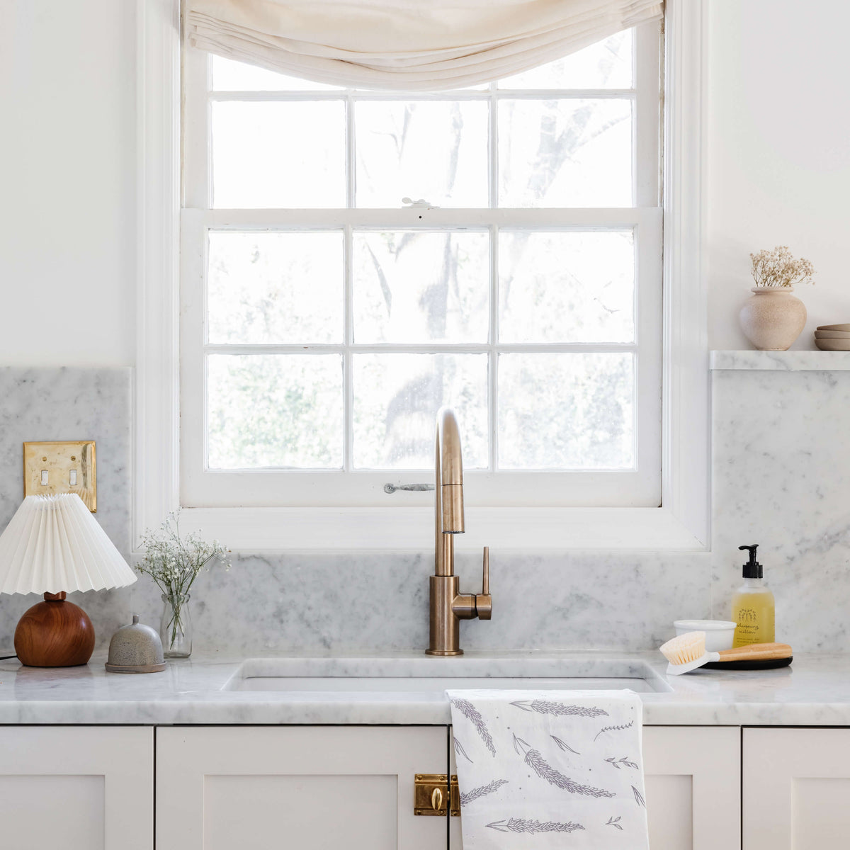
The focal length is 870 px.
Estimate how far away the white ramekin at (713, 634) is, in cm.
165.2
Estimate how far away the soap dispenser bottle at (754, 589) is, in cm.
169.7
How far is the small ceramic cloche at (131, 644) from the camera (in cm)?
157.4
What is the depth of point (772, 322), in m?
1.77
